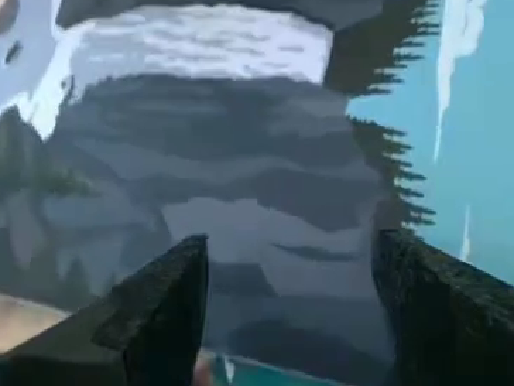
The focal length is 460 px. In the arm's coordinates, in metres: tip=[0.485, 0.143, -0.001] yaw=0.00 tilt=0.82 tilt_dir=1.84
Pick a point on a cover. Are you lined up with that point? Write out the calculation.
Cover: at (425, 84)
Spot straight below the gripper: (301, 255)
Offset right in the image ≈ 0.035 m
Offset up in the image ≈ 0.043 m
Image right, in the arm's axes = (cos(yaw), sin(yaw)) = (cos(0.00), sin(0.00)) = (1.000, 0.000)
Image up, in the arm's axes = (-sin(yaw), cos(yaw)) = (0.000, 1.000)
Move = offset right * image right + offset up * image up = 0.035 * (1.000, 0.000) + 0.043 * (0.000, 1.000) = (0.035, 0.043) m
Goal = tip + move = (0.485, 0.143) + (0.035, 0.043) = (0.520, 0.186) m
Distance to move = sqrt(0.035^2 + 0.043^2) = 0.055 m
Lined up (within 0.02 m)? 0.055 >= 0.02, so no
